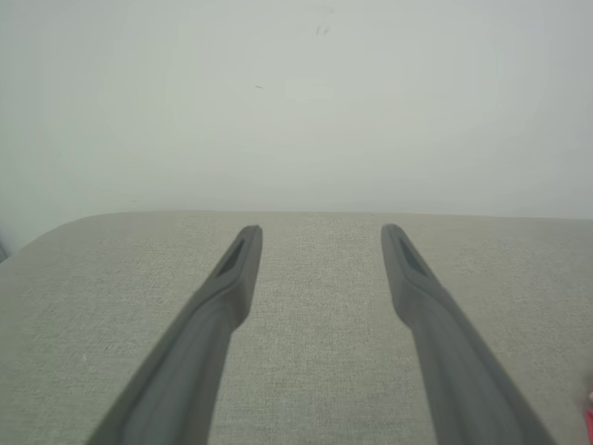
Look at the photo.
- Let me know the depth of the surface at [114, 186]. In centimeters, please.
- Its depth is about 65.2cm.
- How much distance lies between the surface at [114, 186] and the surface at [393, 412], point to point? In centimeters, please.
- I get 66.1cm.
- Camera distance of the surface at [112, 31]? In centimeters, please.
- 50.8cm, roughly.
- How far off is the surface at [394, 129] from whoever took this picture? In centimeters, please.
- Looks like 55.0cm.
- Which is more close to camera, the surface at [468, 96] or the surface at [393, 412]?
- The surface at [393, 412] is closer to the camera.
